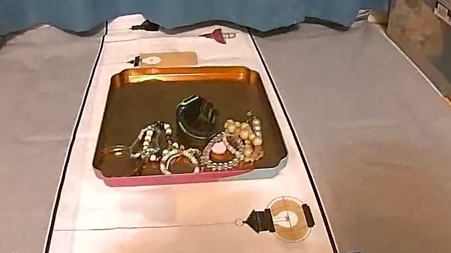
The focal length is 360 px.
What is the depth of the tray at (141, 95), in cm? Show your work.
Actual span ≈ 26.2 cm
Edge pixels: (101, 127), (276, 122)
Apparent span = sqrt((276 - 101)^2 + (127 - 122)^2) = 175 px
Depth = focal length * actual span / apparent span = 360 * 26.2 / 175 = 53.9 cm
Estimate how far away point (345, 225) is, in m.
0.385
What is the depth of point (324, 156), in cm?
46.9
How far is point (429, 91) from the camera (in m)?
0.565
